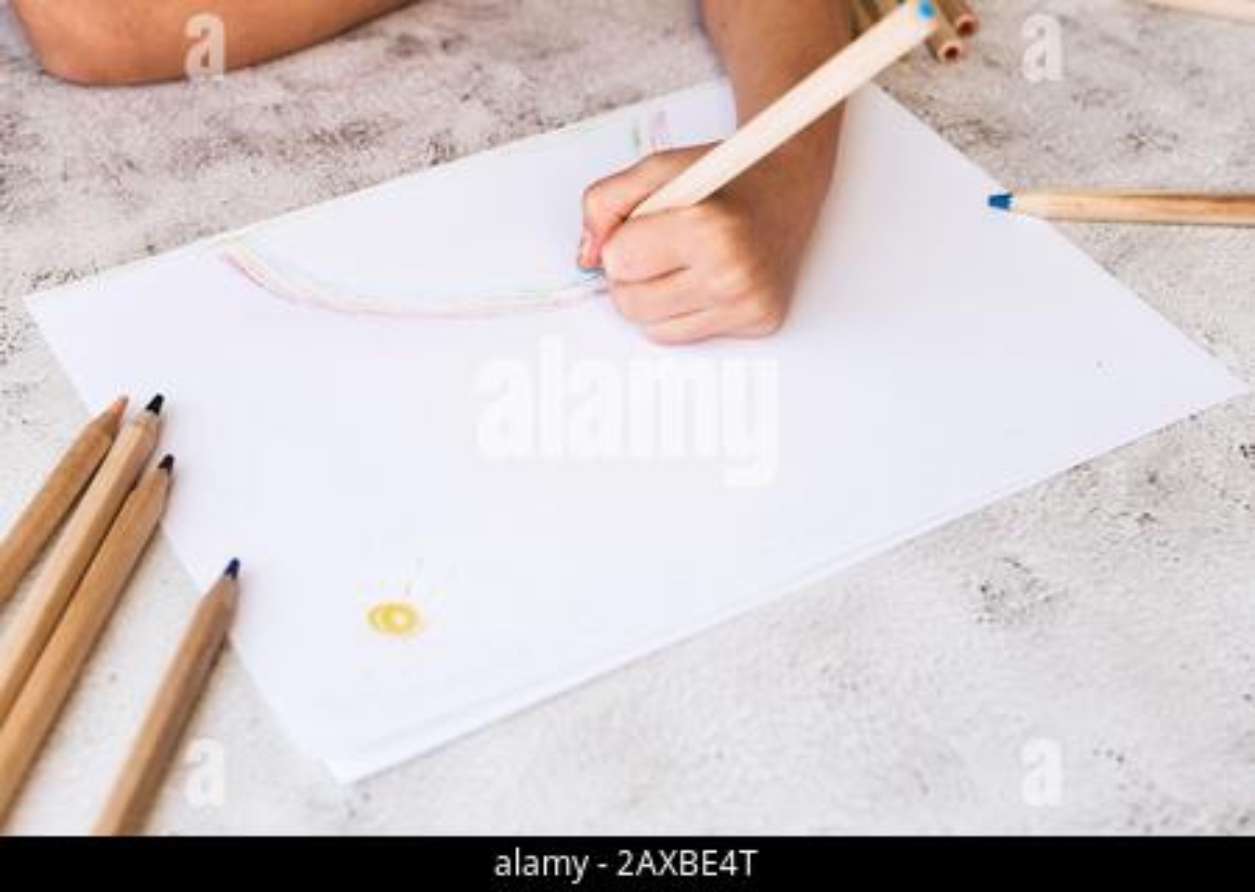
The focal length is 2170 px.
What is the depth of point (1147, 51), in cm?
81.7
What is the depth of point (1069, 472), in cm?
65.3
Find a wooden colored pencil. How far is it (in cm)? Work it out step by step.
Location: (171, 712)
Opposite edges: (112, 834), (238, 561)
Size in pixels = √((238 - 112)² + (834 - 561)²) = 301 px
True size ≈ 7.9 cm
Distance = focal length × true size / size in pixels = 2170 × 7.9 / 301 = 57.0 cm
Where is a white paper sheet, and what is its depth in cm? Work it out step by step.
Location: (601, 539)
Opposite edges: (174, 497), (1169, 330)
Size in pixels = √((1169 - 174)² + (497 - 330)²) = 1009 px
True size ≈ 30.5 cm
Distance = focal length × true size / size in pixels = 2170 × 30.5 / 1009 = 65.6 cm
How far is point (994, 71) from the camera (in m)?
0.807
